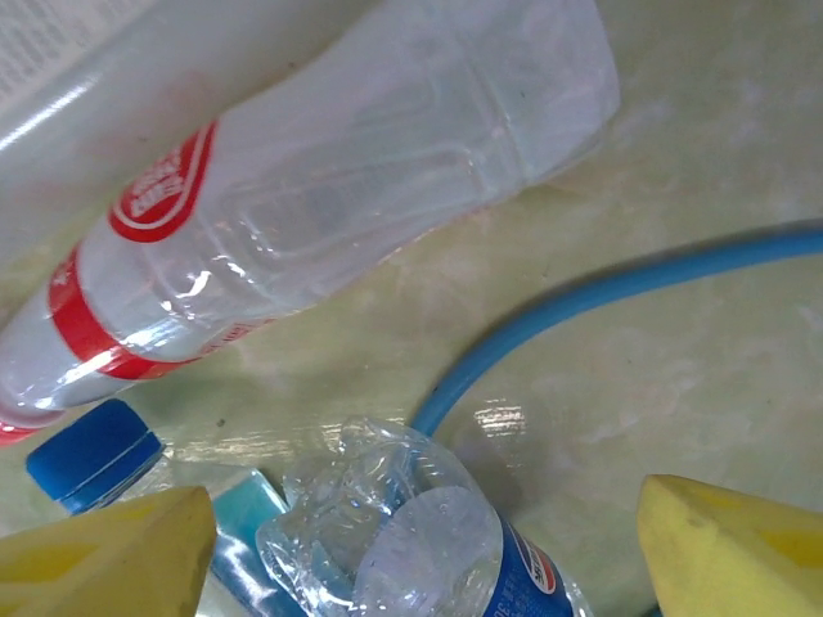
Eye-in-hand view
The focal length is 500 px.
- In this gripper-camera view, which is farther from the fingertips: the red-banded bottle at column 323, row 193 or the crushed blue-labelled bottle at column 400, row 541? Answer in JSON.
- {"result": "red-banded bottle"}
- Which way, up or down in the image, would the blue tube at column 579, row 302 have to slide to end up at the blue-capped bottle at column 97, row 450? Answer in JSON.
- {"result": "down"}
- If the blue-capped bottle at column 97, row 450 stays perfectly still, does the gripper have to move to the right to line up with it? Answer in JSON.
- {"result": false}
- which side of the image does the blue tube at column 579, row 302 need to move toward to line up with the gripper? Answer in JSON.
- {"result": "left"}
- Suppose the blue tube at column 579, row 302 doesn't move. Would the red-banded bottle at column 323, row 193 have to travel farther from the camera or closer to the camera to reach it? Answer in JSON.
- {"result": "farther"}
